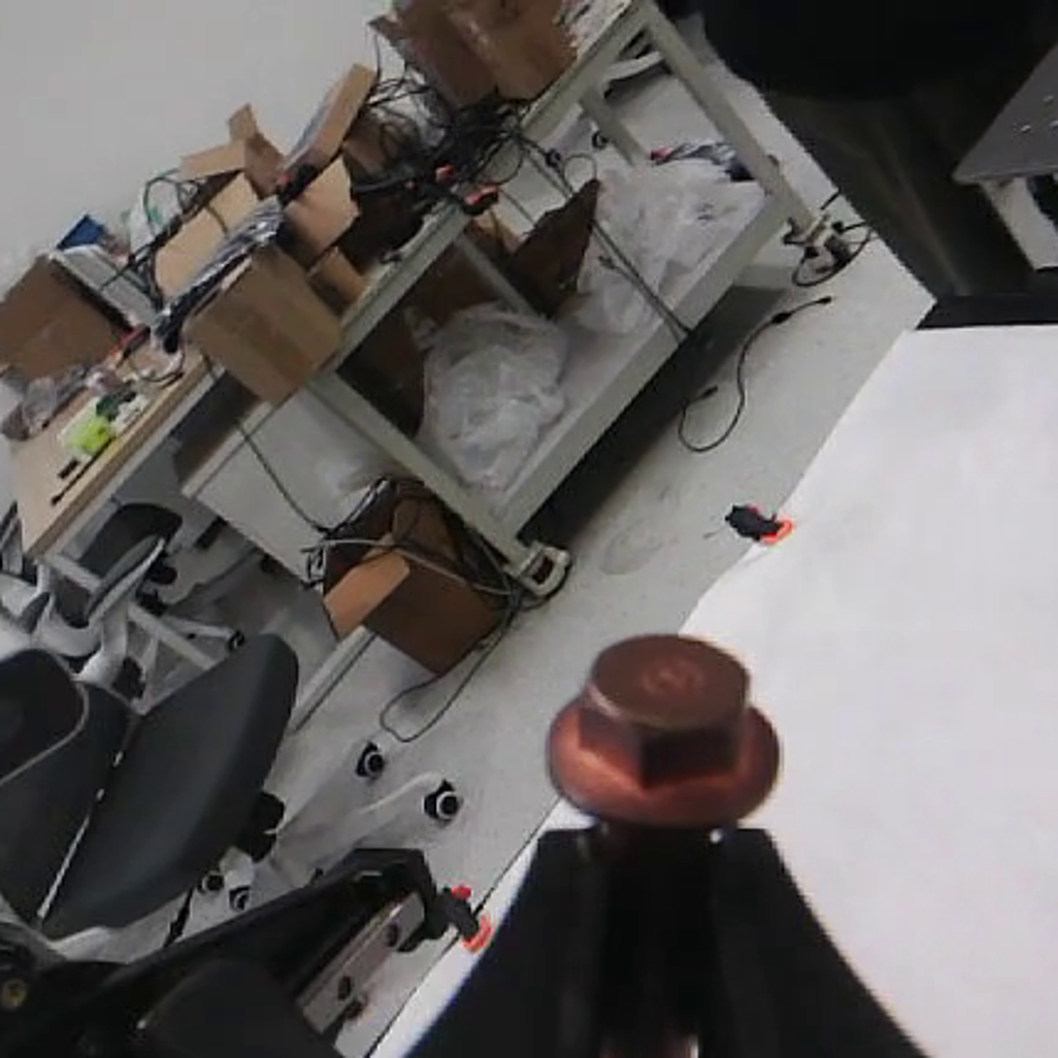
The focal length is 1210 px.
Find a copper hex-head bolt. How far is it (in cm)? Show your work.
Location: (664, 746)
Endpoints: (551, 732), (773, 732)
Span in pixels = 773 - 551 = 222 px
True span ~ 1.8 cm
Distance from the camera = focal length * true span / span in pixels = 1210 * 1.8 / 222 = 9.8 cm
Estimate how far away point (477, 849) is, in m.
2.222
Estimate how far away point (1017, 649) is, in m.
0.571
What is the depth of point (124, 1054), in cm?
17.7
